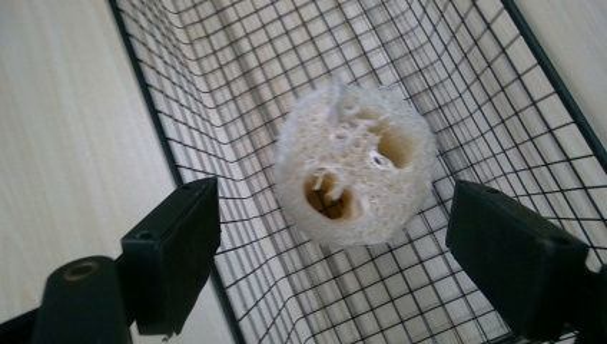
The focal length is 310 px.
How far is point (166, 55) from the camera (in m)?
0.22
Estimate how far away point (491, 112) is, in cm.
18.4
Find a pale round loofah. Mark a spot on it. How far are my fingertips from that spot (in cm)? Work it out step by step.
Where the fingertips would meet: at (327, 190), depth: about 11.2 cm
Pale round loofah: at (355, 156), depth: about 11.3 cm
Forward = object depth - fingertip depth = 11.3 - 11.2 = 0.1 cm
Right of the fingertips: about 1.0 cm
Down from the fingertips: about -1.2 cm
Straight-line distance = sqrt(forward^2 + right^2 + down^2) = sqrt(0.1^2 + 1.0^2 + (-1.2)^2) = 1.6 cm
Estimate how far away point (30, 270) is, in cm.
21.6
